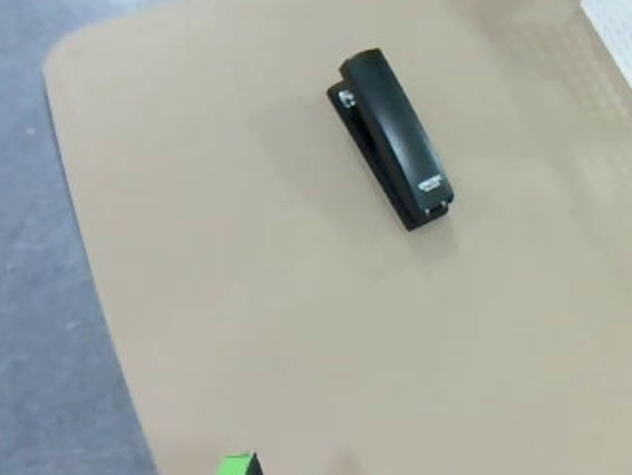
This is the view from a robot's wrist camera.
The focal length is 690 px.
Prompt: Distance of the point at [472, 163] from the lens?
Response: The range from the camera to the point at [472, 163] is 48.7cm.

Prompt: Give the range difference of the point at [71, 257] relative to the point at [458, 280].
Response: The depth of the point at [71, 257] exceeds that of the point at [458, 280] by 93.3cm.

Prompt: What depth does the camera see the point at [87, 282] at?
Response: The depth at the point at [87, 282] is 137.5cm.

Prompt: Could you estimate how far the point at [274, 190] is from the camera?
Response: Along the camera's viewing axis, the point at [274, 190] is 46.7cm out.

